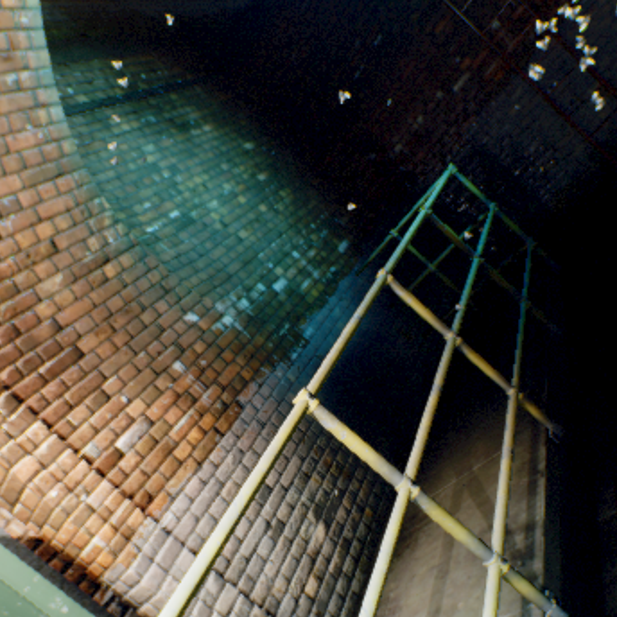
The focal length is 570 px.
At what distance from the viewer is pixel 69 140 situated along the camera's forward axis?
12.0 ft

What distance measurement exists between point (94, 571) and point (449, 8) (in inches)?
254

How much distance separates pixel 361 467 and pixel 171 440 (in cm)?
156

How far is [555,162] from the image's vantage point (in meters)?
7.15

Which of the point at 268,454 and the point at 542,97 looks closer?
the point at 268,454

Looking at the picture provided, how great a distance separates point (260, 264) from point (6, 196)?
240cm

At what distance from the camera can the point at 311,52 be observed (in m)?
7.57

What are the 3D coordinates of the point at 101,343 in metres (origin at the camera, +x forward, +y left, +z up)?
(3.39, 1.24, -0.23)

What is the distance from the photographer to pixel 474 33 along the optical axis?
22.8 ft

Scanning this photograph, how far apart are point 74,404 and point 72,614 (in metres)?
1.61

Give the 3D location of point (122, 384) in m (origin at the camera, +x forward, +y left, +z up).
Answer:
(3.33, 1.10, -0.47)

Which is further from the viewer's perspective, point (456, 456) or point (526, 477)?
point (456, 456)

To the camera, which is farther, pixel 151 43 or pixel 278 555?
pixel 151 43

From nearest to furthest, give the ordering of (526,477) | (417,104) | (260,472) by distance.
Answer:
(260,472) < (526,477) < (417,104)

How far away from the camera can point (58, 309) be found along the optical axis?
3.27m

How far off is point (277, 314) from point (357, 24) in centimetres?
413

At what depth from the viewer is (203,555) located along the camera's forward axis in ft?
4.57

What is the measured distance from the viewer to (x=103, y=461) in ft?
9.61

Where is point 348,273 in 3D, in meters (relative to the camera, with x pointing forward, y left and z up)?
(6.12, -0.41, 0.31)

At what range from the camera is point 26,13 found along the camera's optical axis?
11.0 feet

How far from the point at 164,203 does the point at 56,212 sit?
5.12 ft

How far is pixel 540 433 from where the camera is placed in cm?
314

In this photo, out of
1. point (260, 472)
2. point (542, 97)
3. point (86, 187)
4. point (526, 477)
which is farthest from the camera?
point (542, 97)
